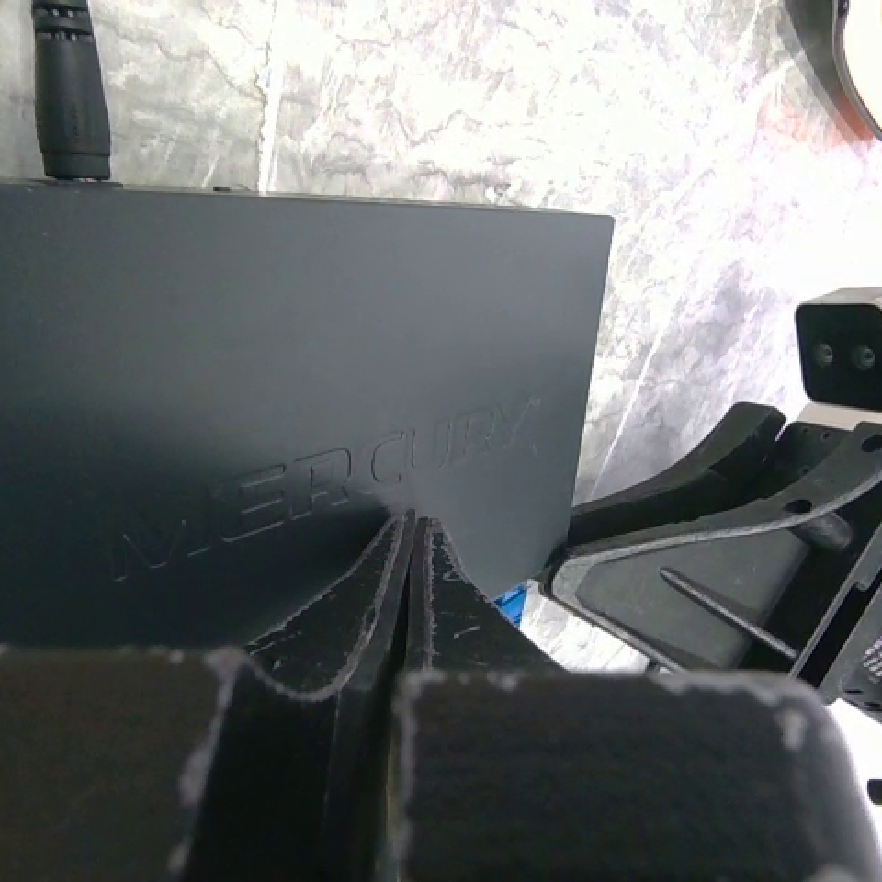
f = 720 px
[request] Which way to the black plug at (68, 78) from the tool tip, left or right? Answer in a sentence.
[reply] In this image, the black plug at (68, 78) sits on the gripper's left.
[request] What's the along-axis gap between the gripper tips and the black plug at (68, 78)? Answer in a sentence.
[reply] The along-axis distance from the fingertips to the black plug at (68, 78) works out to 2.3 cm.
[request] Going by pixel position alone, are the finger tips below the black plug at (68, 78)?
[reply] Yes.
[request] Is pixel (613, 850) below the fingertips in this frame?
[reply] Yes.
